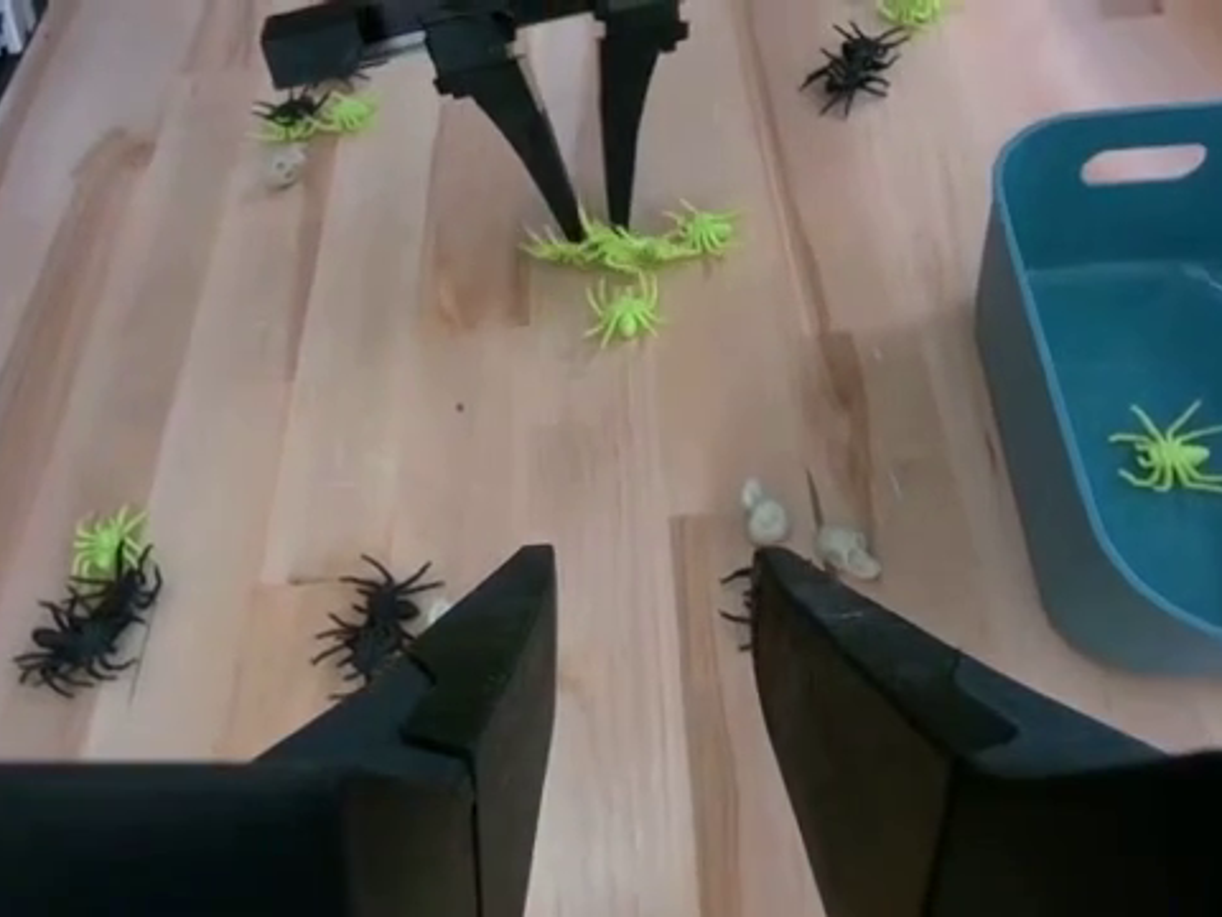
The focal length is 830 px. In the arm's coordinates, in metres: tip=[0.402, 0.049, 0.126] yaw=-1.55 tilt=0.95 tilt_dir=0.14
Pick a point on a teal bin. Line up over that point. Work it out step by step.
Teal bin: pixel (1177, 291)
Spot straight below the gripper: (713, 787)
Offset right in the picture: about 0.160 m
Offset up in the picture: about 0.143 m
Picture right, in the arm's axes = (cos(yaw), sin(yaw)) = (cos(-1.55), sin(-1.55)) = (0.021, -1.000)
Picture up, in the arm's axes = (-sin(yaw), cos(yaw)) = (1.000, 0.021)
Move = offset right * picture right + offset up * picture up = 0.160 * (0.021, -1.000) + 0.143 * (1.000, 0.021) = (0.146, -0.157) m
Goal = tip + move = (0.402, 0.049) + (0.146, -0.157) = (0.548, -0.108) m
Distance to move = sqrt(0.146^2 + (-0.157)^2) = 0.214 m
Already lined up (within 0.02 m)? 0.214 >= 0.02, so no
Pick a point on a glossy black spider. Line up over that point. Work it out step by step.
Glossy black spider: pixel (92, 615)
Spot straight below the gripper: (713, 787)
Offset right in the picture: about -0.189 m
Offset up in the picture: about 0.053 m
Picture right, in the arm's axes = (cos(yaw), sin(yaw)) = (cos(-1.55), sin(-1.55)) = (0.021, -1.000)
Picture up, in the arm's axes = (-sin(yaw), cos(yaw)) = (1.000, 0.021)
Move = offset right * picture right + offset up * picture up = -0.189 * (0.021, -1.000) + 0.053 * (1.000, 0.021) = (0.049, 0.190) m
Goal = tip + move = (0.402, 0.049) + (0.049, 0.190) = (0.451, 0.239) m
Distance to move = sqrt(0.049^2 + 0.190^2) = 0.196 m
Already lined up (within 0.02 m)? 0.196 >= 0.02, so no
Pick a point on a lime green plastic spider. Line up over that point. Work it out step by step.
Lime green plastic spider: pixel (108, 536)
Spot straight below the gripper: (713, 787)
Offset right in the picture: about -0.192 m
Offset up in the picture: about 0.081 m
Picture right, in the arm's axes = (cos(yaw), sin(yaw)) = (cos(-1.55), sin(-1.55)) = (0.021, -1.000)
Picture up, in the arm's axes = (-sin(yaw), cos(yaw)) = (1.000, 0.021)
Move = offset right * picture right + offset up * picture up = -0.192 * (0.021, -1.000) + 0.081 * (1.000, 0.021) = (0.077, 0.194) m
Goal = tip + move = (0.402, 0.049) + (0.077, 0.194) = (0.479, 0.243) m
Distance to move = sqrt(0.077^2 + 0.194^2) = 0.209 m
Already lined up (within 0.02 m)? 0.209 >= 0.02, so no
